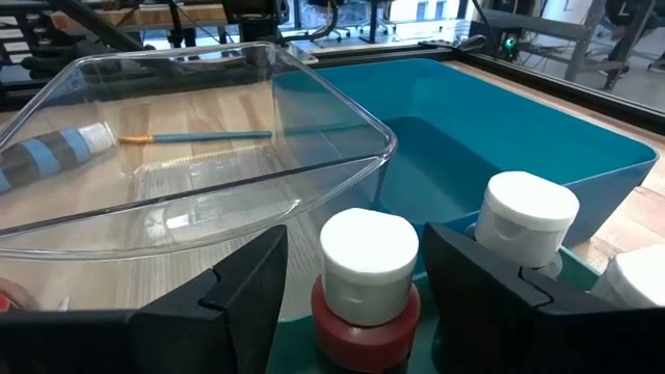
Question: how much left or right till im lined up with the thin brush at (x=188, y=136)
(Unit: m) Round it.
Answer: Probably 0.16 m left.

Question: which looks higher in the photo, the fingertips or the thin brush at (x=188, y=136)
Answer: In the photo, the thin brush at (x=188, y=136) appears higher than the fingertips.

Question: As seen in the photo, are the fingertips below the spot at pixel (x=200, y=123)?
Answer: Yes.

